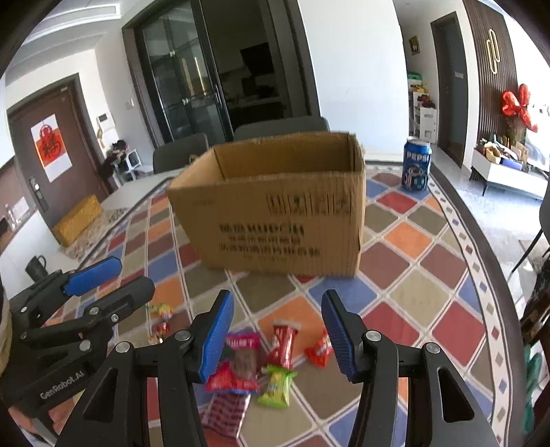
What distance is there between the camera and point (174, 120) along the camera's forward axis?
1.694 metres

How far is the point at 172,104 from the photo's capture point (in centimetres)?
158.0

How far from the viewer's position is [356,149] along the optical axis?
9.19 inches

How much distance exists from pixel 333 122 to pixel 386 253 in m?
1.236

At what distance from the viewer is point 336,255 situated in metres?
0.238

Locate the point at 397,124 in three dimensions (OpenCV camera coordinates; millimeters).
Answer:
(795, -664, 1133)

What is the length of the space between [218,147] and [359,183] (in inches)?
10.16

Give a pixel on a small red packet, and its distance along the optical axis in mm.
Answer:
(319,350), 183 mm

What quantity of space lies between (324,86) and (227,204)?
1287 millimetres

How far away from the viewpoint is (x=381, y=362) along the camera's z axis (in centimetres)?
5.6

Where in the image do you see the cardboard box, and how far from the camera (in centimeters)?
(274,213), 22.0 centimeters

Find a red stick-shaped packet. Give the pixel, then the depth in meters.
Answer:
(285,341), 0.196 meters

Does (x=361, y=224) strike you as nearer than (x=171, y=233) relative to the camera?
Yes

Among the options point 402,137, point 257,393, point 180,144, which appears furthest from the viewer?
point 402,137

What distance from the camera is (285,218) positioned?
22.1cm

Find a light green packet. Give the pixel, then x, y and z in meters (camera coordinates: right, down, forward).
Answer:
(276, 387), at (0.001, 0.154, 0.160)

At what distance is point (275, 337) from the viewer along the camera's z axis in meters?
0.202

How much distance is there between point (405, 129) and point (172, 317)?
1540 mm

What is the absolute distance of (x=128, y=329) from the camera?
0.252 m

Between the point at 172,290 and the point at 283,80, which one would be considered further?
the point at 283,80

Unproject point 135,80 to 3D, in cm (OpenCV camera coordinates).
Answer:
(-128.6, -135.6, 133.6)
